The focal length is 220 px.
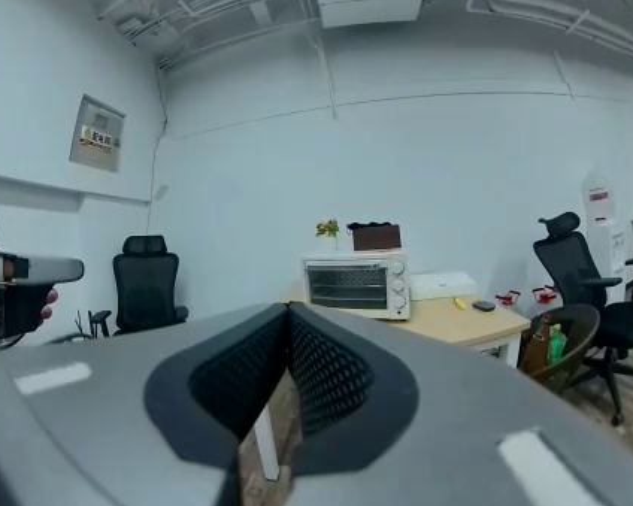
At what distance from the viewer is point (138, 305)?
1451 millimetres

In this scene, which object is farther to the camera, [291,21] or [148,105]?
[148,105]

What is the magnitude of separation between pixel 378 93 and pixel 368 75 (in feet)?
0.681

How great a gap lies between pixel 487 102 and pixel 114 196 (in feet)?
10.930

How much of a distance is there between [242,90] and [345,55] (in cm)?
103.2

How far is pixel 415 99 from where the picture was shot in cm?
153.5

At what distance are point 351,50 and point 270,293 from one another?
7.483 feet

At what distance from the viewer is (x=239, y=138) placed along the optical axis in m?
1.724

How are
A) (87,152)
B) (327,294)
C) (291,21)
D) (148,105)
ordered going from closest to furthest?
(327,294)
(87,152)
(291,21)
(148,105)

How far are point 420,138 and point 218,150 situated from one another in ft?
5.721

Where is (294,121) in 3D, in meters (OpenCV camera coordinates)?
(-0.168, -1.089, 1.662)

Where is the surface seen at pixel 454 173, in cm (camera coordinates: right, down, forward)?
(110.1, -56.6, 157.3)

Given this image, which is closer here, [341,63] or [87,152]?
[87,152]

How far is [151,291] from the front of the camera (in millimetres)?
1508

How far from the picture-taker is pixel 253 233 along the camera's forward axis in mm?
1796

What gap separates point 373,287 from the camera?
90.6 centimetres

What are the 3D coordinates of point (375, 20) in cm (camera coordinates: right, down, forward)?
(58.4, -194.0, 127.5)

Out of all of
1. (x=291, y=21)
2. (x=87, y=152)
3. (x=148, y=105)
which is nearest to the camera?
(x=87, y=152)

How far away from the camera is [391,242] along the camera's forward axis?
0.947 m

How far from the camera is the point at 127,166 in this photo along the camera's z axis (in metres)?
1.489

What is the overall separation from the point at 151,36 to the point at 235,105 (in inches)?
46.05

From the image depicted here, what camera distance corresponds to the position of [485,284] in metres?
1.638

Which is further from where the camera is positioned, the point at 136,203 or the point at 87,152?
the point at 136,203
